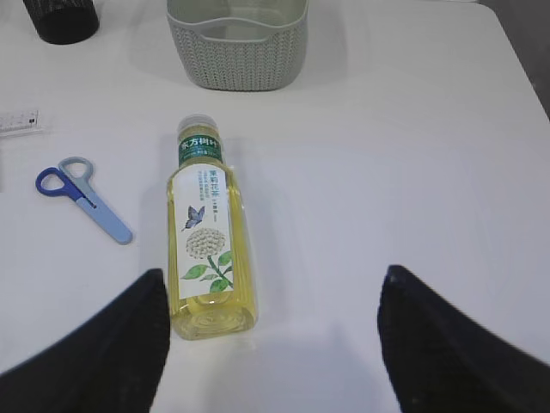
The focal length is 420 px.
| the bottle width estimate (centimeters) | 6.0 |
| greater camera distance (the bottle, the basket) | basket |
